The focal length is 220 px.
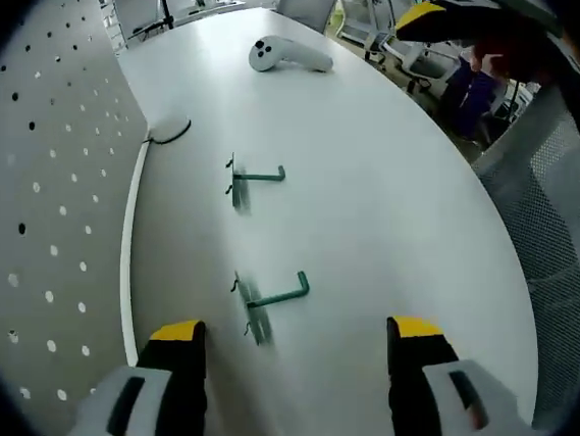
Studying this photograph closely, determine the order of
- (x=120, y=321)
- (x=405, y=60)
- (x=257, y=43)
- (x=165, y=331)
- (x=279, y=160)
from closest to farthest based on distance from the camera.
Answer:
(x=165, y=331) < (x=120, y=321) < (x=279, y=160) < (x=257, y=43) < (x=405, y=60)

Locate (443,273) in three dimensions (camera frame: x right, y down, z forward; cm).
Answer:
(11.5, 4.1, 12.8)

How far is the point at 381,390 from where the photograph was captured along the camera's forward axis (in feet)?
0.31

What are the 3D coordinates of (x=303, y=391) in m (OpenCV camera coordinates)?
(0.007, 0.103, 0.098)

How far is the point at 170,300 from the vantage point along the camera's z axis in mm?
125

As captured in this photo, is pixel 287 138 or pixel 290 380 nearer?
pixel 290 380

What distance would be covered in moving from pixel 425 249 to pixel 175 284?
18.3cm

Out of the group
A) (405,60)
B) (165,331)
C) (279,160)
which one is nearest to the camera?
(165,331)

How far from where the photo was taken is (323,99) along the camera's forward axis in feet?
0.75

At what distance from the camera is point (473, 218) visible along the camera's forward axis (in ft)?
0.49

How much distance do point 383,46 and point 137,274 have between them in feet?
6.00

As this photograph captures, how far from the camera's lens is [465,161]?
18.3 centimetres

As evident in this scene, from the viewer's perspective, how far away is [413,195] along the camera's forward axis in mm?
160

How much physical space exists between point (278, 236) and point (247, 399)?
0.11 metres

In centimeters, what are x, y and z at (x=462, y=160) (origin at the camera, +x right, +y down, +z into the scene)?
(19.8, -6.7, 18.3)

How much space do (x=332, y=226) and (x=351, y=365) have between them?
94 mm

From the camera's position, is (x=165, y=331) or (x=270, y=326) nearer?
(x=165, y=331)

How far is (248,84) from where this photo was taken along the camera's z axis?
0.26 meters

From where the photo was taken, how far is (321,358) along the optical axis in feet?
0.35

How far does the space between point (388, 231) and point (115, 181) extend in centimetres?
22.5

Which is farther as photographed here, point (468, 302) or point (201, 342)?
point (468, 302)

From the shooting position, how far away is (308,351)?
110 mm

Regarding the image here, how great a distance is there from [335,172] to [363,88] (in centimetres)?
17.2
